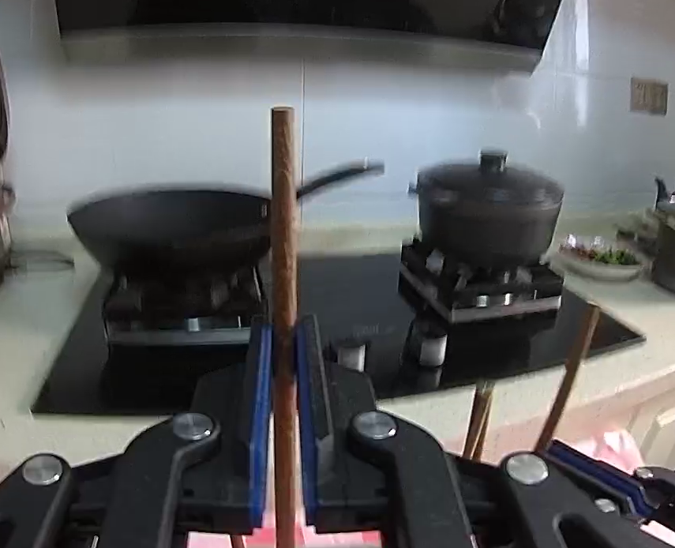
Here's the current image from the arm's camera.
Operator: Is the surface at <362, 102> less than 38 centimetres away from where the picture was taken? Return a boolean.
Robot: false
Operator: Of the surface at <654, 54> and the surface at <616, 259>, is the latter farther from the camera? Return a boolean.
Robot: false
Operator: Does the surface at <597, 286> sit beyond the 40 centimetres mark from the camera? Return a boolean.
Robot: true
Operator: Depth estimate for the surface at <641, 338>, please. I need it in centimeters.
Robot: I'd estimate 62.0 centimetres.
